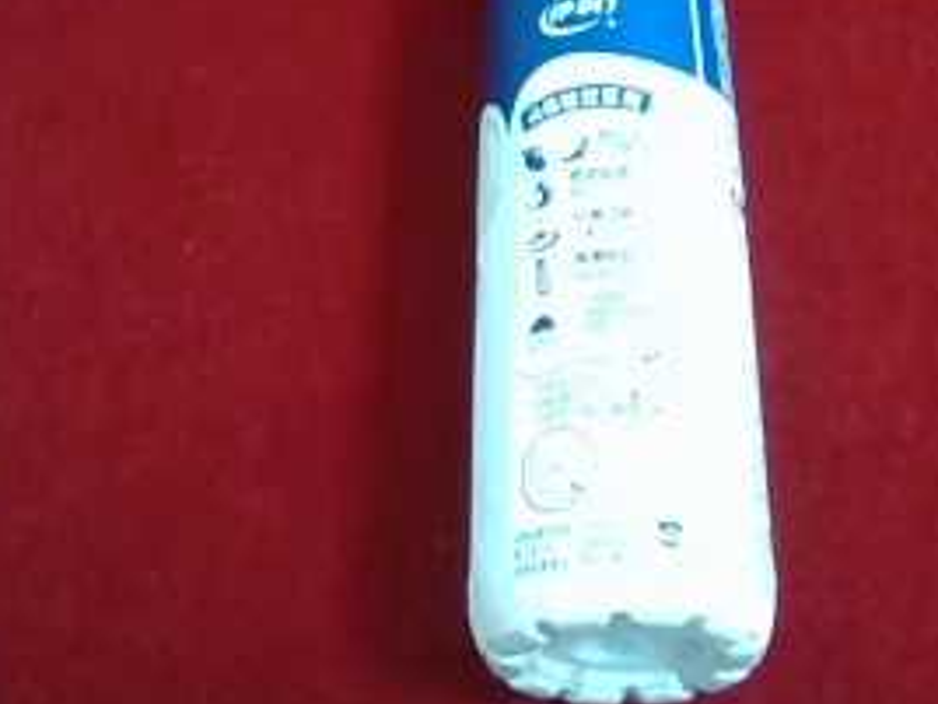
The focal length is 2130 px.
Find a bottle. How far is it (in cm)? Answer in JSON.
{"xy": [621, 509], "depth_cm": 32.9}
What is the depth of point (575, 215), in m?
0.357
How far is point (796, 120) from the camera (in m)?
0.424
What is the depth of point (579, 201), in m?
0.359
